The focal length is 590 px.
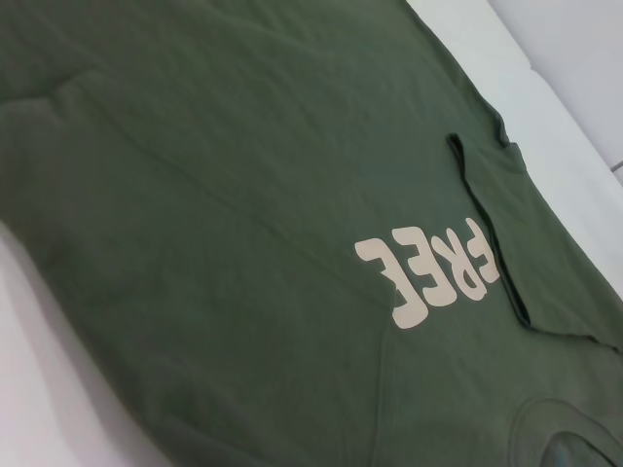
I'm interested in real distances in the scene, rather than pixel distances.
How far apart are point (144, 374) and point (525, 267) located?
1.057 feet

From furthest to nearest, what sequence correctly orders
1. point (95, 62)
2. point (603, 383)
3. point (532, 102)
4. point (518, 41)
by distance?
1. point (518, 41)
2. point (532, 102)
3. point (603, 383)
4. point (95, 62)

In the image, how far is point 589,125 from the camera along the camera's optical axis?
83.8 cm

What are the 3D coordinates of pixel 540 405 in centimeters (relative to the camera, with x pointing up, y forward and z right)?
(-9.8, 35.0, 13.8)

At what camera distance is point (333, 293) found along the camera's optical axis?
283 millimetres

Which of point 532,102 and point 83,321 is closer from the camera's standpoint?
point 83,321

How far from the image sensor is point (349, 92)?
16.36 inches

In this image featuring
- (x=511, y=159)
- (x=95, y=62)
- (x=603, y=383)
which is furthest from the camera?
(x=511, y=159)

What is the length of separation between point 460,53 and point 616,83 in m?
0.292

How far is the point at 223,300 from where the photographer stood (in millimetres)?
234

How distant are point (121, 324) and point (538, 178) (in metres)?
0.501

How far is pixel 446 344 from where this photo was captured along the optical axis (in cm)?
32.2

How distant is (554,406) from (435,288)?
10.3cm

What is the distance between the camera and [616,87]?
2.662ft

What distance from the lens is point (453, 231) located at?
401 mm

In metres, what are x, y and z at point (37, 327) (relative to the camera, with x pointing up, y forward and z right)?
(-0.028, 0.186, -0.083)

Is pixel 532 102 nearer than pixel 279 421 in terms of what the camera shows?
No

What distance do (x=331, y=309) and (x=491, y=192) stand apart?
0.245 metres

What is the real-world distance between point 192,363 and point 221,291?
0.037 m

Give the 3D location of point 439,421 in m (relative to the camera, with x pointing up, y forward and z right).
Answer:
(-0.087, 0.282, 0.064)

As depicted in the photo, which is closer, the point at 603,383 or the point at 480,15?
the point at 603,383

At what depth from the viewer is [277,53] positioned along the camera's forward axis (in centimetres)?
38.0

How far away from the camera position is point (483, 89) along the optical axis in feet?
2.108
